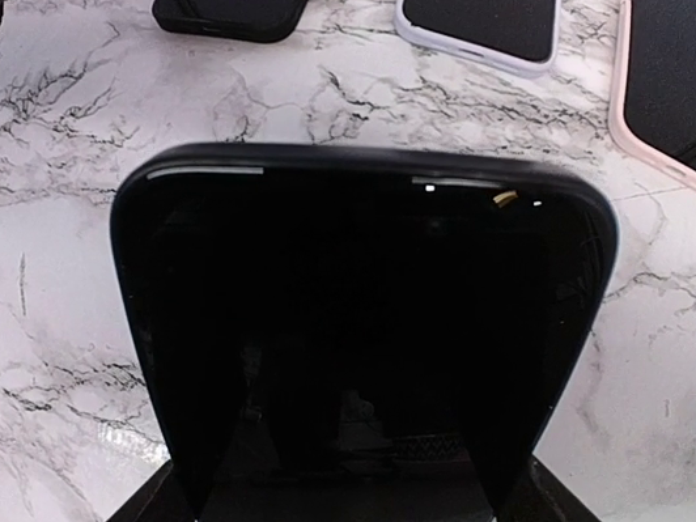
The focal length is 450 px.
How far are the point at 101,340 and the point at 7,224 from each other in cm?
8.2

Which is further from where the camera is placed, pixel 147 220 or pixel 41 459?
pixel 41 459

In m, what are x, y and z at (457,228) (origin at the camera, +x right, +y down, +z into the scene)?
(0.015, -0.004, 0.061)

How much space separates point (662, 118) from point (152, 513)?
0.766 feet

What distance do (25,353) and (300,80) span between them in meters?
0.173

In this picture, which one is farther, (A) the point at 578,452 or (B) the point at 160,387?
(A) the point at 578,452

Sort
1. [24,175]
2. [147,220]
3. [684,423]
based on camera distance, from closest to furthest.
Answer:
[147,220]
[684,423]
[24,175]

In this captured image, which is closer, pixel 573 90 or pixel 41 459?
pixel 41 459

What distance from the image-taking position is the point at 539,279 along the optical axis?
0.064 metres

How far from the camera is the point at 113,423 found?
0.157 m

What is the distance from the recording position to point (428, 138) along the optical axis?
177 millimetres

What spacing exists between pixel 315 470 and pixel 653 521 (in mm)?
168

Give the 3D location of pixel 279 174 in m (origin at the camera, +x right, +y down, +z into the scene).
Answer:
(-0.009, -0.011, 0.057)

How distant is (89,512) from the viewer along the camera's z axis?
0.149 metres

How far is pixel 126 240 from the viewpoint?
60 mm

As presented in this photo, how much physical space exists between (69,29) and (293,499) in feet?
0.838

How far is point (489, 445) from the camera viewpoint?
80 millimetres

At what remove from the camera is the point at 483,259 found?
6.3 cm

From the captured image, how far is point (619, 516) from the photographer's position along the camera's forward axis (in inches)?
5.69

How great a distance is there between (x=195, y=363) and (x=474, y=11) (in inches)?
7.31

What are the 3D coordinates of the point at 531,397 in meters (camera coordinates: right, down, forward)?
(0.033, 0.025, 0.075)

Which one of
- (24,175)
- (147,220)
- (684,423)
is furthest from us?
(24,175)

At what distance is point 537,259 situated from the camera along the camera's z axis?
2.45 inches
